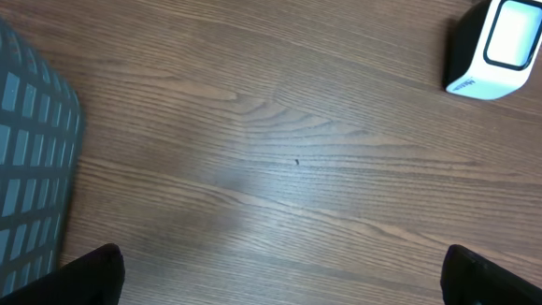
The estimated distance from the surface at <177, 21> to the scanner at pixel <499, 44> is 0.414 meters.
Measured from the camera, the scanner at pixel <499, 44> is 0.378 meters away.
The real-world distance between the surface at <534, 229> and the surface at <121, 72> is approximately 0.627 meters.
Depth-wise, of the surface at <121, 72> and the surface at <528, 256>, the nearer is the surface at <121, 72>.
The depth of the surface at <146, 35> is 0.384 meters.
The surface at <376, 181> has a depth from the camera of 0.412 meters.
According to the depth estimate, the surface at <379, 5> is 0.439 meters from the camera.
